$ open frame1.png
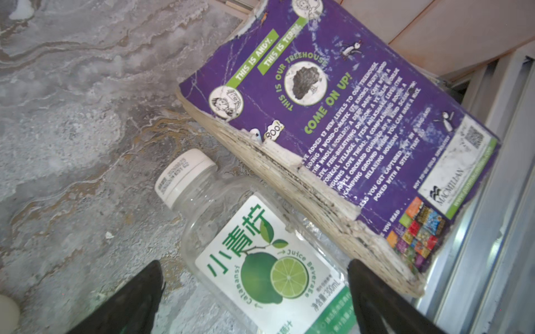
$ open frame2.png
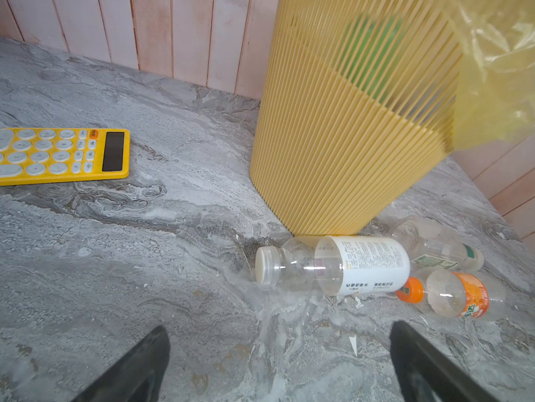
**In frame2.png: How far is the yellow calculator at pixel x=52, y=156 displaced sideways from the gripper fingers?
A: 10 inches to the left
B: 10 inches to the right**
A: 10 inches to the left

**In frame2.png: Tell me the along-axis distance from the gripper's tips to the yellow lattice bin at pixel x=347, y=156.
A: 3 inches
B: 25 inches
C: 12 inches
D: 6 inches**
D: 6 inches

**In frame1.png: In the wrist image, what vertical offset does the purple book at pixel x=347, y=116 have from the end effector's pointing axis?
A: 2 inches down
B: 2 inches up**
B: 2 inches up

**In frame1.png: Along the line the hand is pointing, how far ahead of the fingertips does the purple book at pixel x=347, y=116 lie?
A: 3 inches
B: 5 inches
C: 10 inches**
A: 3 inches

